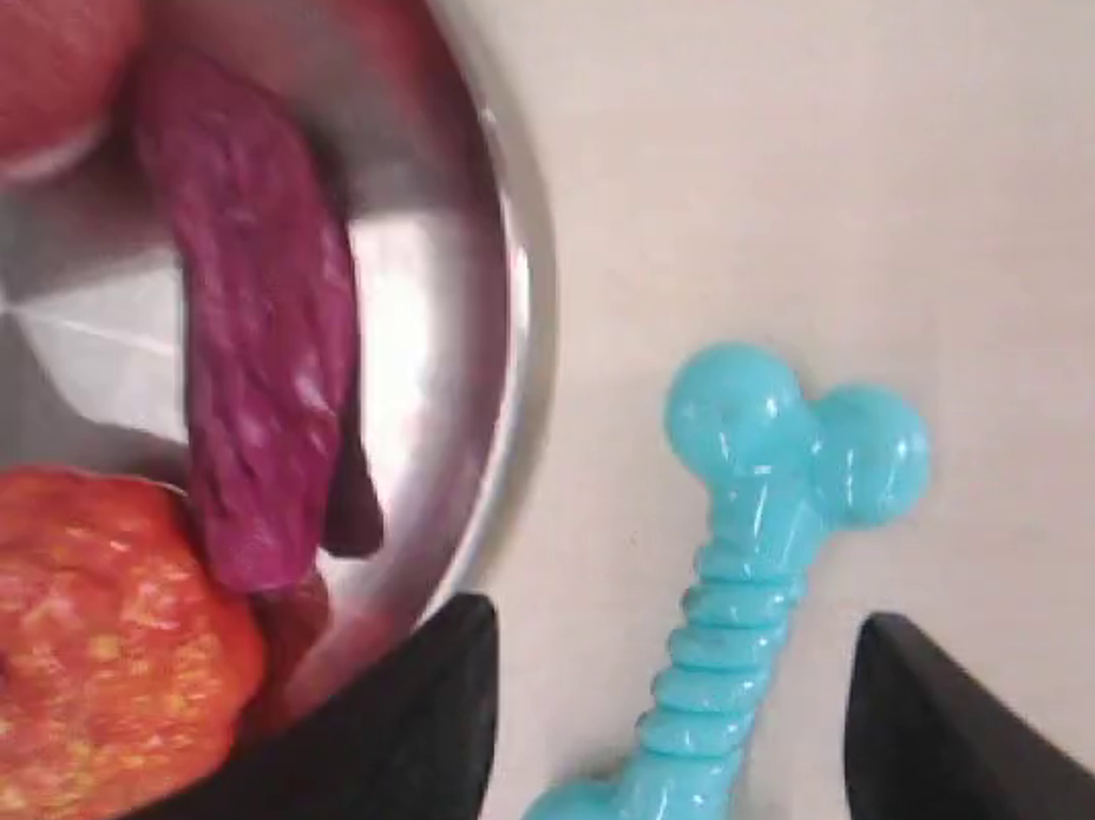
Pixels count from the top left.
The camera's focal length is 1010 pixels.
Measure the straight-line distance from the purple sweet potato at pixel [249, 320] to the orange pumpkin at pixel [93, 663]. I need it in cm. 7.6 cm
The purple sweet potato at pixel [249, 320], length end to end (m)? 0.118 m
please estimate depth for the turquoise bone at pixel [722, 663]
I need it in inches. 8.9 in
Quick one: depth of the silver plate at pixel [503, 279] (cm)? 24.4 cm
